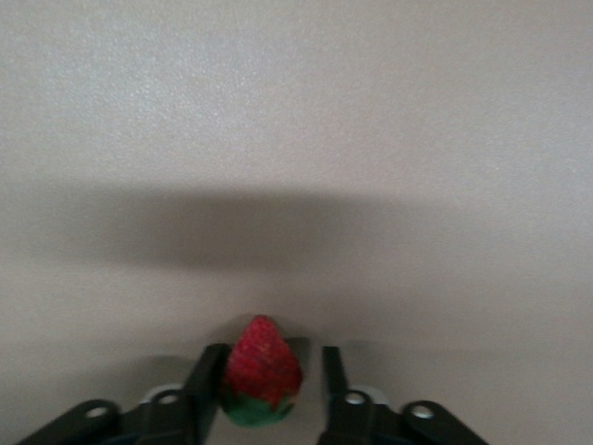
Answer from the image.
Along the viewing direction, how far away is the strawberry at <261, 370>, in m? It's 0.13 m away.
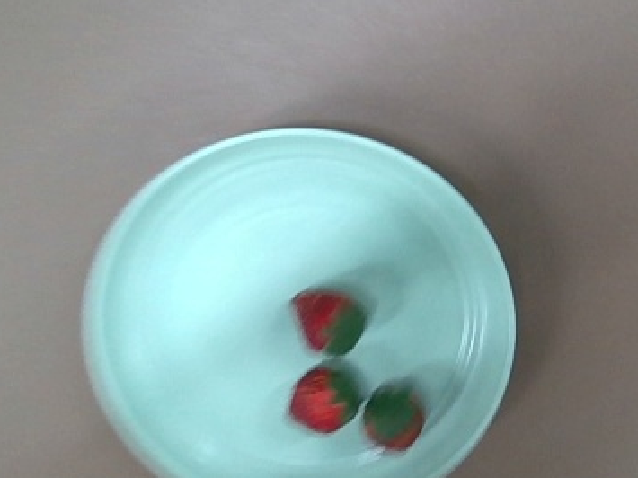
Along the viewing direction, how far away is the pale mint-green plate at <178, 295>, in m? It's 0.35 m away.
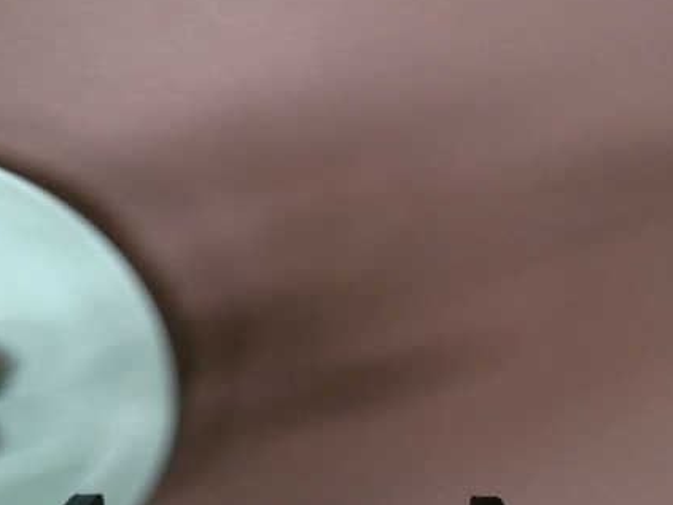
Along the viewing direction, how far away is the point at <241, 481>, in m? It's 0.29 m away.
